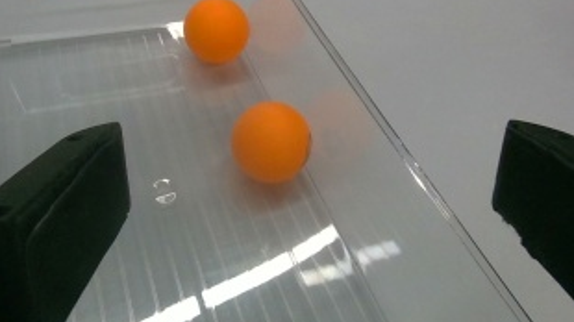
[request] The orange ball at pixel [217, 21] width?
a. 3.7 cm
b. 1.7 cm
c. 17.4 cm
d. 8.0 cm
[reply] a.
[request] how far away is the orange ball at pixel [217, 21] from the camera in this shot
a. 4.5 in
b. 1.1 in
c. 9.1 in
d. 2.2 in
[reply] c.
